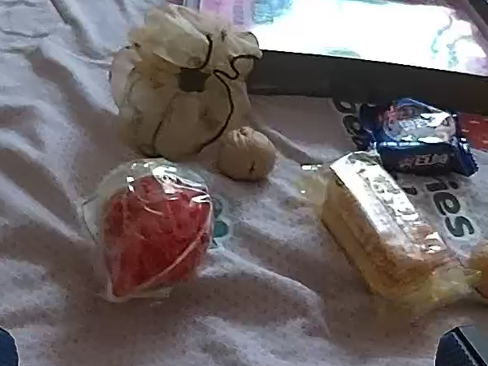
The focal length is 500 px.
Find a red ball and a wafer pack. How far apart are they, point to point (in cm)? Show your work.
Red ball: pixel (154, 230), depth ≈ 19.6 cm
Wafer pack: pixel (382, 234), depth ≈ 22.4 cm
Offset across the image ≈ 10.0 cm
Depth offset = 22.4 - 19.6 = 2.8 cm
Total distance = sqrt(offset across the image^2 + depth offset^2) = sqrt(10.0^2 + 2.8^2) = 10.4 cm
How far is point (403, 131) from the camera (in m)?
0.305
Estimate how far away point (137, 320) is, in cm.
20.9
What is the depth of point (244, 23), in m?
0.414
